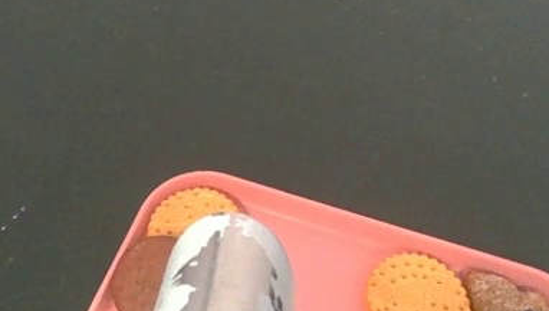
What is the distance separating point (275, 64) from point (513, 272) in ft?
0.587

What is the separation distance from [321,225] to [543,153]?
0.446 feet

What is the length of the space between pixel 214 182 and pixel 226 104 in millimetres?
63

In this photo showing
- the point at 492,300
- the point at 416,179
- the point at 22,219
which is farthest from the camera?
the point at 416,179

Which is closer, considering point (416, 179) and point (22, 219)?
point (22, 219)

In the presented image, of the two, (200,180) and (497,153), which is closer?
(200,180)

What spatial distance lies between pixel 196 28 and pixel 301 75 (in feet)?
0.265

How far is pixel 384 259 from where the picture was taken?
0.320 metres

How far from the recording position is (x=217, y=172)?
346 millimetres

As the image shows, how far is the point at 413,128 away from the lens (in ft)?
1.223

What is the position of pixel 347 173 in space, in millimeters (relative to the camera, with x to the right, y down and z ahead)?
(39, 9, 353)

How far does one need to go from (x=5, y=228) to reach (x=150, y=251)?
0.301ft

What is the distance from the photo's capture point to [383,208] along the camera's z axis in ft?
1.118

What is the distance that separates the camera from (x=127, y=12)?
0.421 m

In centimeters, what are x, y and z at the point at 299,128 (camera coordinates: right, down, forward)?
(1.4, -1.6, 36.9)

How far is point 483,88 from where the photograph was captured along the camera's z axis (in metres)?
0.393

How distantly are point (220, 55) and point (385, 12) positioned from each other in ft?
0.392

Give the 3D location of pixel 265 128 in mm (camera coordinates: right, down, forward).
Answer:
(-6, -16, 368)

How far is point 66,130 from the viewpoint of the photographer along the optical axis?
1.181 ft

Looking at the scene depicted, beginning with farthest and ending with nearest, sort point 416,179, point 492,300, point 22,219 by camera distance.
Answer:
point 416,179, point 22,219, point 492,300

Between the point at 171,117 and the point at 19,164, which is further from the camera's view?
the point at 171,117

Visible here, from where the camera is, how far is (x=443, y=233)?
33.4cm

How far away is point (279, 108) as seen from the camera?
14.83 inches
